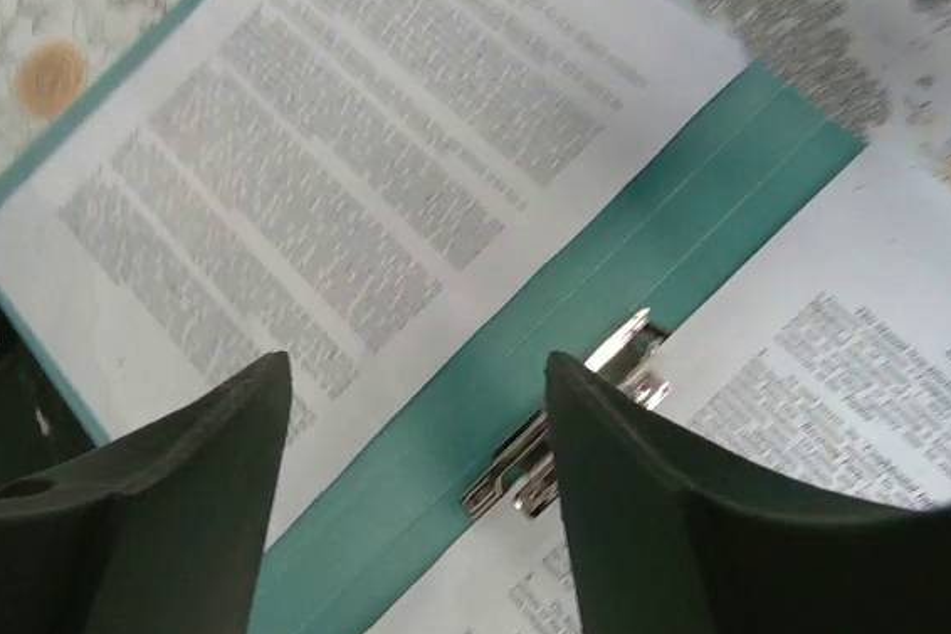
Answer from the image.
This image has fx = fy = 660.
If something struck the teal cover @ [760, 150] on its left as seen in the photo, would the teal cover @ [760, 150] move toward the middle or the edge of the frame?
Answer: the edge
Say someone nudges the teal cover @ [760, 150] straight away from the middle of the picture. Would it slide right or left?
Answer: right
